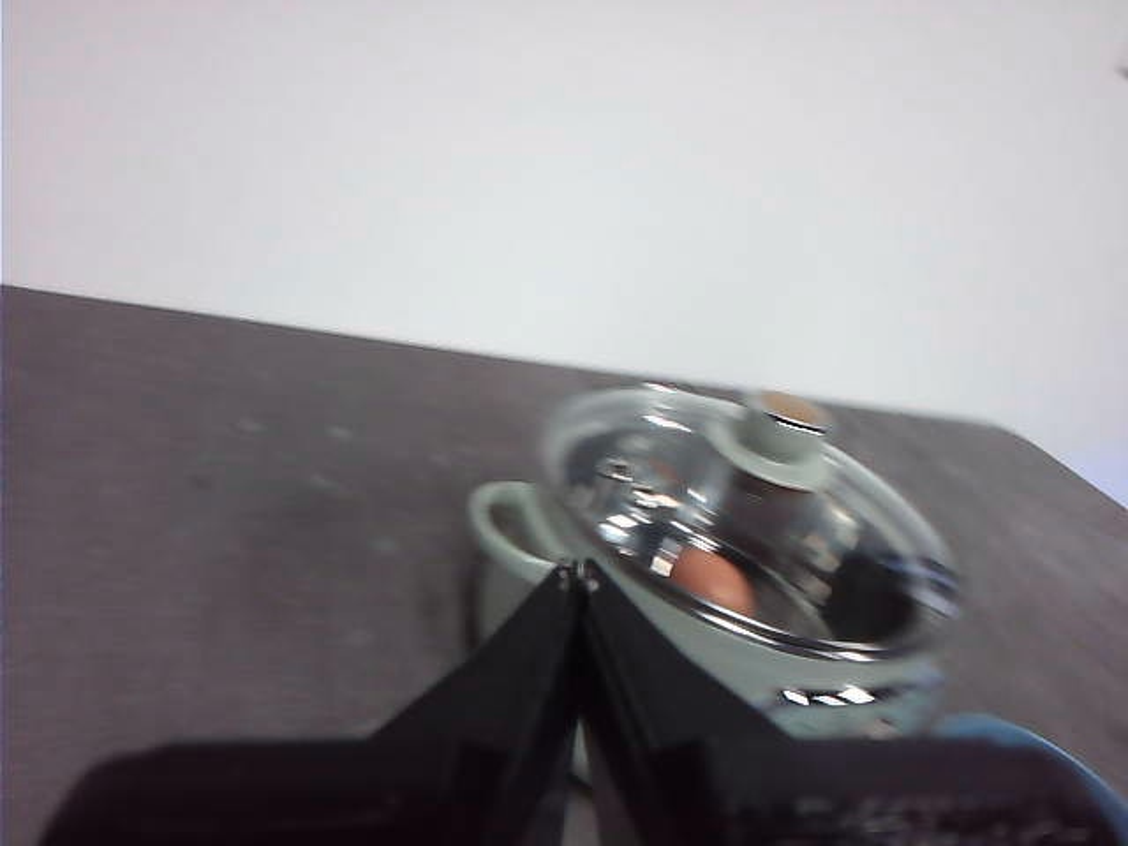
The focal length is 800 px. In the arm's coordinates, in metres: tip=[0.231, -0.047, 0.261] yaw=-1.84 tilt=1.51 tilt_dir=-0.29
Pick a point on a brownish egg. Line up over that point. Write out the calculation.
Brownish egg: at (719, 578)
Where the gripper would land: below the image
Gap right in the image ~ 0.132 m
Gap up in the image ~ 0.281 m
Image right, in the arm's axes = (cos(yaw), sin(yaw)) = (cos(-1.84), sin(-1.84)) = (-0.266, -0.964)
Image up, in the arm's axes = (-sin(yaw), cos(yaw)) = (0.964, -0.266)
Move = gap right * image right + gap up * image up = 0.132 * (-0.266, -0.964) + 0.281 * (0.964, -0.266) = (0.236, -0.202) m
Goal = tip + move = (0.231, -0.047) + (0.236, -0.202) = (0.467, -0.249) m
Distance to move = sqrt(0.236**2 + (-0.202)**2) = 0.311 m
Lined up already (within 0.02 m)? 0.311 >= 0.02, so no
